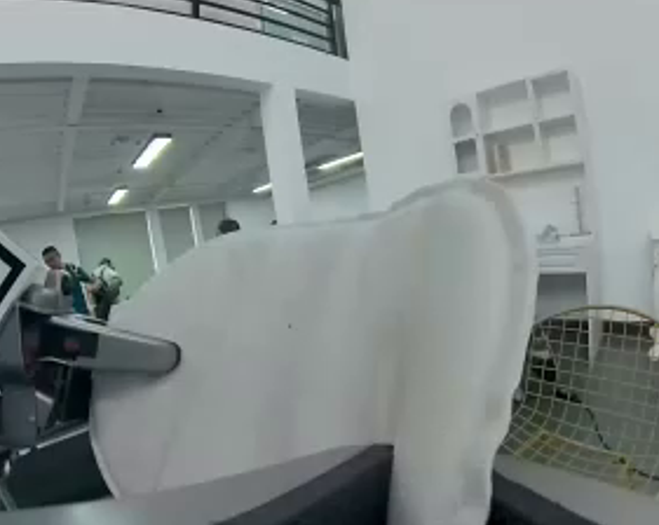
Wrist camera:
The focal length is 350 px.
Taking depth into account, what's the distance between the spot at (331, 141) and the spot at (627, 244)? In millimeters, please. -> 4870 millimeters or so.
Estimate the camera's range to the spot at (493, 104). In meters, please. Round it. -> Depth: 2.28 meters.
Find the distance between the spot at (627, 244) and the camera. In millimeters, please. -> Depth: 1799 millimeters.
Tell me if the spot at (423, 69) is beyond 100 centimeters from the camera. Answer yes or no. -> Yes.
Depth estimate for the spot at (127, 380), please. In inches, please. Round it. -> Roughly 12 inches from the viewpoint.
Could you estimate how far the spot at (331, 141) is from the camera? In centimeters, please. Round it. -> I'd estimate 587 centimeters.
